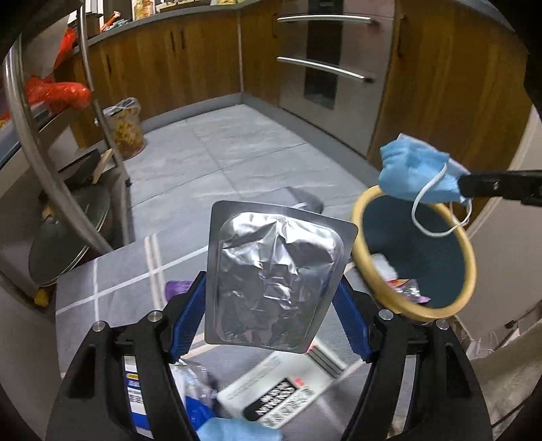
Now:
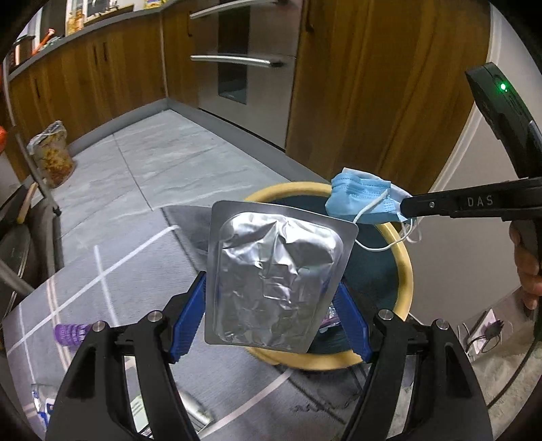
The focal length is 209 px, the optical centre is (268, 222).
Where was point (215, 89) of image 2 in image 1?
[301, 91]
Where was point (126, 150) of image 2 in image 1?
[203, 135]
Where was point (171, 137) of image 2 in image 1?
[251, 130]
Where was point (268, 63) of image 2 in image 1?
[359, 77]
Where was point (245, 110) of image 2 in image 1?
[330, 116]
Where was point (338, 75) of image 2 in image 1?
[422, 99]
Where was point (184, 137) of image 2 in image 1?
[264, 132]
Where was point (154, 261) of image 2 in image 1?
hidden
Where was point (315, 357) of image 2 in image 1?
[425, 308]
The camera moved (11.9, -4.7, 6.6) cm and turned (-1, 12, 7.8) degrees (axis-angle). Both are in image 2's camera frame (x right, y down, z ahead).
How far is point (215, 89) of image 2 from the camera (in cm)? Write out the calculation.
Same point in image 1: (301, 91)
Lens distortion: too large to triangulate
Estimated depth ~ 72.6 cm
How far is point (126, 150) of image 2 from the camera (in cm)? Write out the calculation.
Same point in image 1: (203, 135)
Lens distortion: too large to triangulate
Estimated depth ~ 84.6 cm
